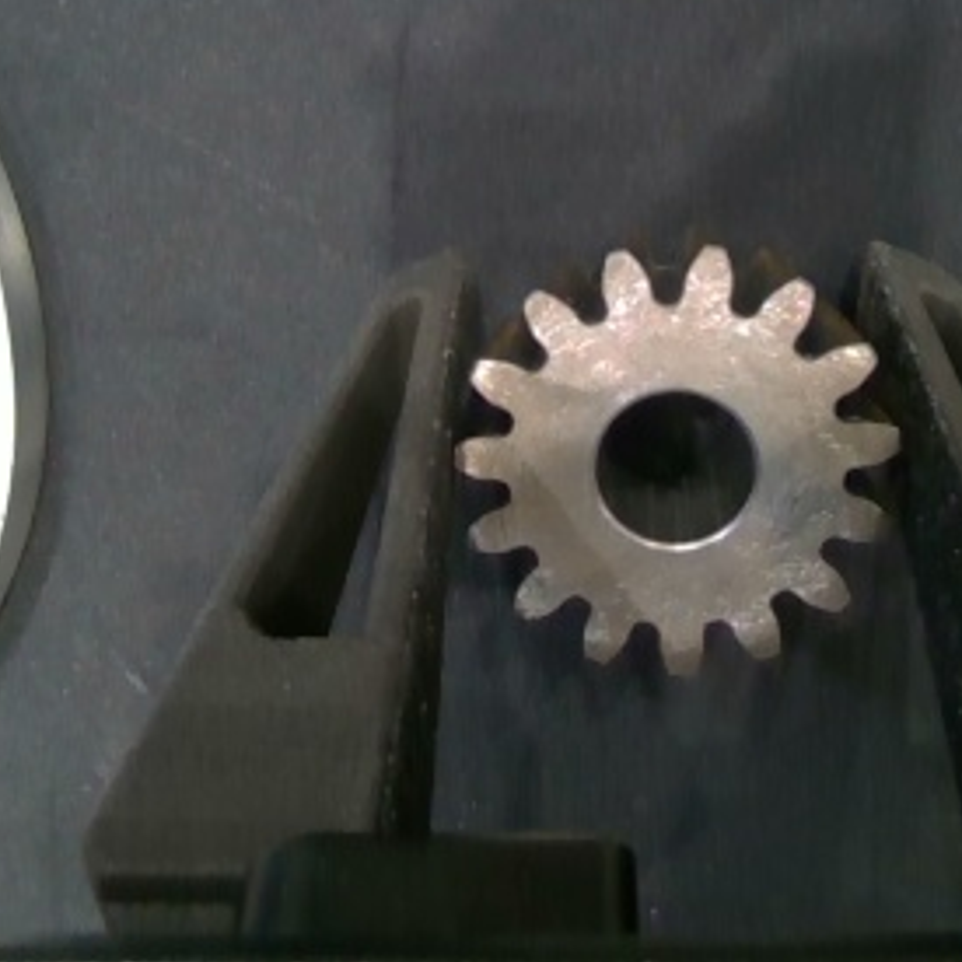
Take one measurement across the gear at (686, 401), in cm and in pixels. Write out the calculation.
True span ≈ 3.7 cm
Opposite edges: (648, 622), (713, 250)
Apparent span = √((713 − 648)² + (622 − 250)²) = 378 px
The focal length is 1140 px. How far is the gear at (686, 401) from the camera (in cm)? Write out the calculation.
Distance from the camera = focal length × true span / apparent span = 1140 × 3.7 / 378 = 11.2 cm
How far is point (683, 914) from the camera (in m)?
0.146
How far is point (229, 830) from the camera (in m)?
0.066
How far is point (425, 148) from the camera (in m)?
0.128
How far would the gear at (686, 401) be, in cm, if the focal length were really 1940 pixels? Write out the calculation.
Distance from the camera = focal length × true span / apparent span = 1940 × 3.7 / 378 = 19.0 cm
